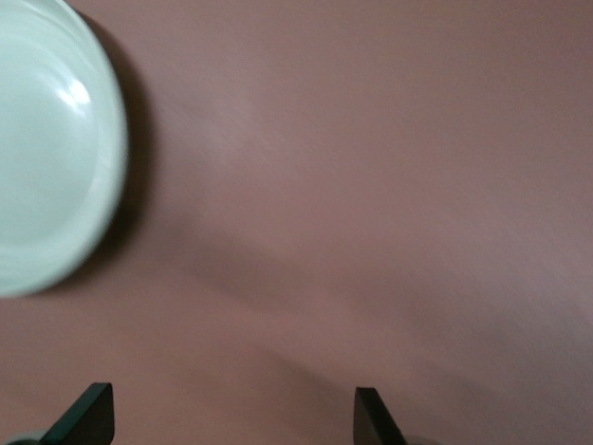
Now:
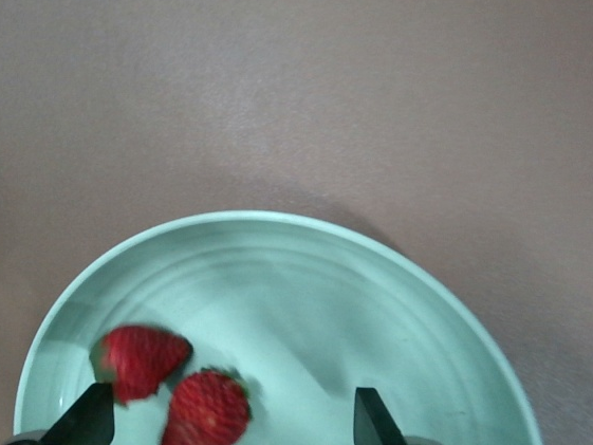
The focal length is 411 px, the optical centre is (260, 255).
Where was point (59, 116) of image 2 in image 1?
out of view
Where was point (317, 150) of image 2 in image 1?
out of view
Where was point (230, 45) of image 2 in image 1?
out of view
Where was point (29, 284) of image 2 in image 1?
out of view
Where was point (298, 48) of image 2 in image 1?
out of view
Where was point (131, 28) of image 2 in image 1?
out of view
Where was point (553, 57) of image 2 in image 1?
out of view
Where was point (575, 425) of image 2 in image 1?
[152, 41]
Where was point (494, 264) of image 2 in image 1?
out of view
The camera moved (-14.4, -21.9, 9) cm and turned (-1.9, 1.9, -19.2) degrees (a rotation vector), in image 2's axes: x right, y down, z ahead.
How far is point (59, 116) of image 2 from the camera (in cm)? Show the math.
In image 1: out of view, so can't triangulate
Depth ≈ 18.2 cm
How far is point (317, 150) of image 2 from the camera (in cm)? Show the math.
In image 1: out of view, so can't triangulate
Depth ≈ 16.2 cm
